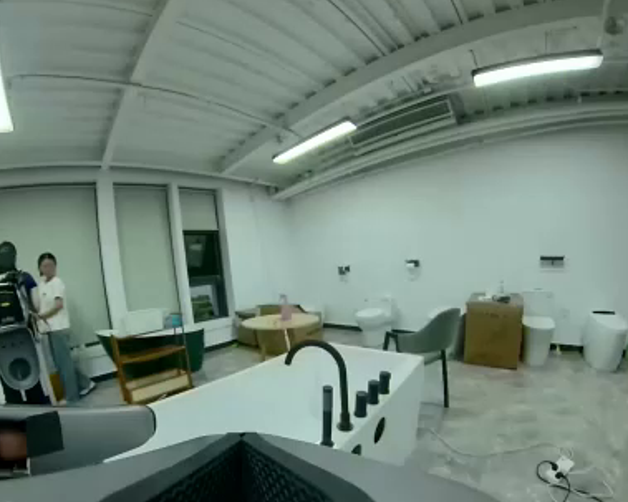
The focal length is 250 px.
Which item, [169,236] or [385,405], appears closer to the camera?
[385,405]

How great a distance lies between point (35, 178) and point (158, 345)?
2474mm

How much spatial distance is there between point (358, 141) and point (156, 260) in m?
3.03

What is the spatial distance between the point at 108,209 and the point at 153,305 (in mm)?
1365

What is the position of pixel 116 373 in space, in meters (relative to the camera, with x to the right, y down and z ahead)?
(-2.313, 1.389, 2.123)

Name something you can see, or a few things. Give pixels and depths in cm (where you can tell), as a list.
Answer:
- wooden shelf (148, 365)
- curved spout (343, 380): 67.8 cm

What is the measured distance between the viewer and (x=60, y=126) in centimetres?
165.4

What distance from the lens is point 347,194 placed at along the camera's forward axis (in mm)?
4155

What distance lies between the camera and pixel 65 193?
6.982 ft

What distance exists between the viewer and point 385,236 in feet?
12.41

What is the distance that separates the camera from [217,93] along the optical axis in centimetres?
219.8

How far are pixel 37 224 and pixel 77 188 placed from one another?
0.66 metres

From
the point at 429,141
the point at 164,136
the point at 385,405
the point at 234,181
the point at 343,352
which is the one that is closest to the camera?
the point at 385,405

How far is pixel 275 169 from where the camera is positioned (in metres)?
4.18

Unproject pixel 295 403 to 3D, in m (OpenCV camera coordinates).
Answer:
(-0.075, 0.897, 1.314)

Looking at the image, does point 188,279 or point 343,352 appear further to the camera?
point 188,279

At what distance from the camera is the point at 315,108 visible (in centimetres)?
253.1

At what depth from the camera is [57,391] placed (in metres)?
1.37
